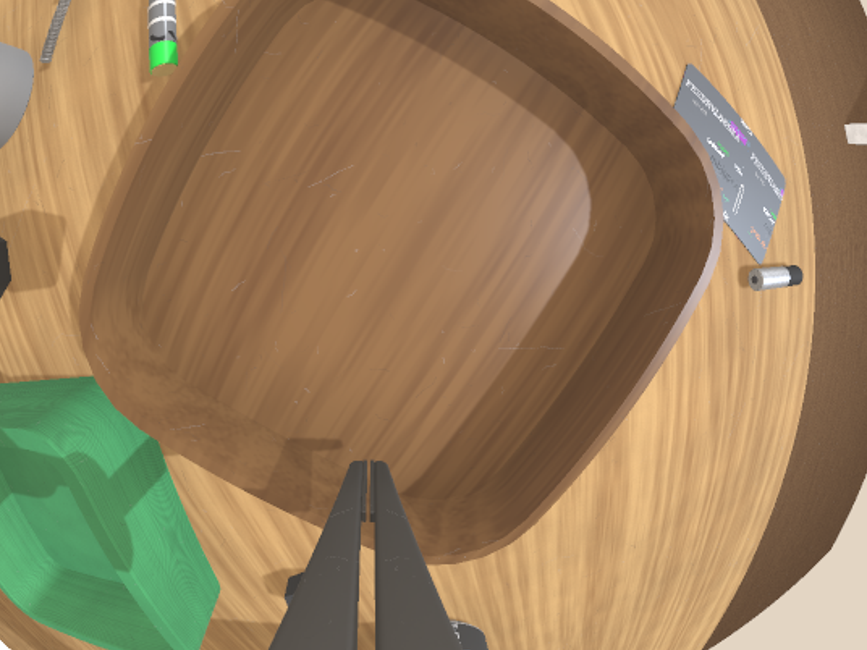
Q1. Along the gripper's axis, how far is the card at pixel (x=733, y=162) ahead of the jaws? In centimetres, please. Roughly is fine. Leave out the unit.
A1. 2

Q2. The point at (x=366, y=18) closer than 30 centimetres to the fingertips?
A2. Yes.

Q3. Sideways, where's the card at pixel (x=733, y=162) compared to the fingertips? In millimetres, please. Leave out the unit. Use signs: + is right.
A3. +160

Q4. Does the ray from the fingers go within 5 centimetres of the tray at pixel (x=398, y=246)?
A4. No.

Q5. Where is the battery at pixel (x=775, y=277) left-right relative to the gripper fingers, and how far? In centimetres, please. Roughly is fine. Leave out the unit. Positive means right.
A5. +19

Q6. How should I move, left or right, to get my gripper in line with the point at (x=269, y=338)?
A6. left

